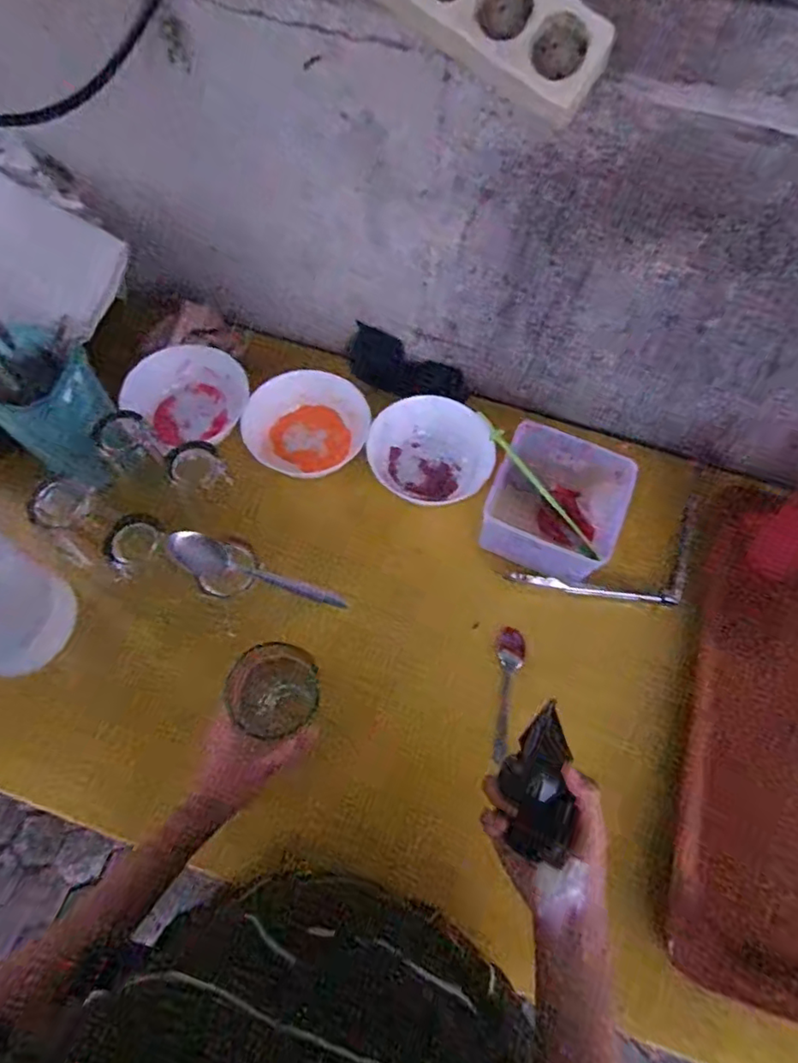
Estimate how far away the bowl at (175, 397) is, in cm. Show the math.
Endpoints: (118, 397), (249, 397)
Physical size ≈ 16.0 cm
Apparent size = 249 − 118 = 131 px
Focal length ≈ 590 px
Depth = focal length × physical size / apparent size = 590 × 16.0 / 131 = 72.1 cm
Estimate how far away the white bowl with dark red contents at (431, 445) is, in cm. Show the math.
Endpoints: (365, 451), (496, 451)
Physical size ≈ 15.6 cm
Apparent size = 496 − 365 = 131 px
Depth = focal length × physical size / apparent size = 590 × 15.6 / 131 = 70.3 cm
